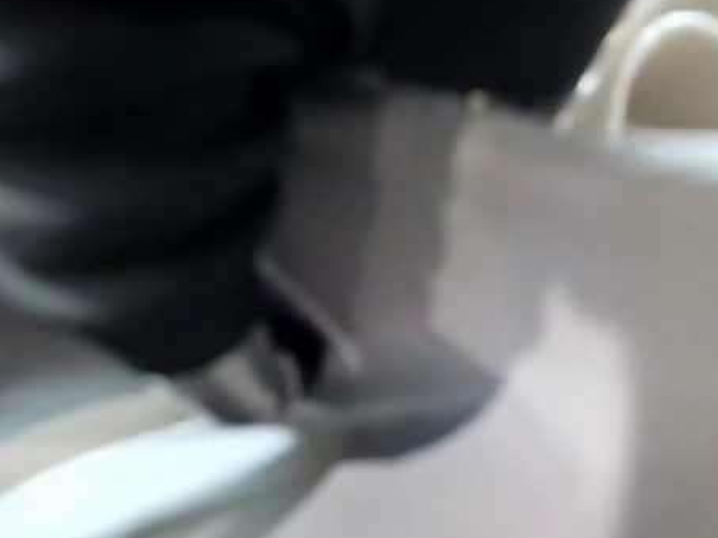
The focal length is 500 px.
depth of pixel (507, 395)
Approximately 4.3 in.
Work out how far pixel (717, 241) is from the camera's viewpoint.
Approximately 3.7 in.
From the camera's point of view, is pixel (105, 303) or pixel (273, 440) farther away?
Pixel (273, 440).
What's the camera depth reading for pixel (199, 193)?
Approximately 2.5 in.
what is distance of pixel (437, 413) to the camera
Approximately 4.3 in.
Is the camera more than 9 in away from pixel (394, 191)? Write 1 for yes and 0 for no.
0
